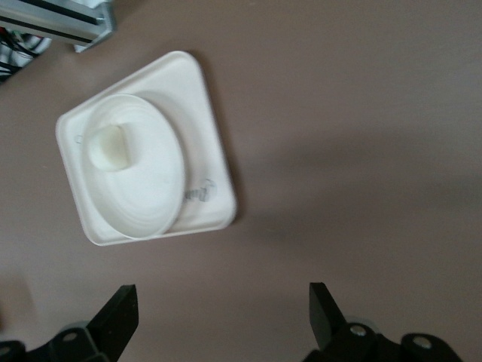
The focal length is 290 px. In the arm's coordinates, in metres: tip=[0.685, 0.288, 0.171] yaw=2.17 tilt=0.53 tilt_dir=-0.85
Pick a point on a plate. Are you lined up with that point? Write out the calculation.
Plate: pixel (138, 196)
Going straight down, the gripper lands at: (311, 212)
Error right in the image ≈ -0.258 m
Error up in the image ≈ -0.007 m, after correcting for the viewing angle (in raw pixels, the point is above the landing spot)
Image right, in the arm's axes = (cos(yaw), sin(yaw)) = (cos(2.17), sin(2.17)) = (-0.564, 0.826)
Image up, in the arm's axes = (-sin(yaw), cos(yaw)) = (-0.826, -0.564)
Move = error right × image right + error up × image up = -0.258 × (-0.564, 0.826) + (-0.007) × (-0.826, -0.564) = (0.151, -0.209) m
Goal = tip + move = (0.685, 0.288) + (0.151, -0.209) = (0.836, 0.079) m
Length of the move = √(0.151² + (-0.209)²) = 0.258 m
Lined up (within 0.02 m)? 0.258 ≥ 0.02, so no
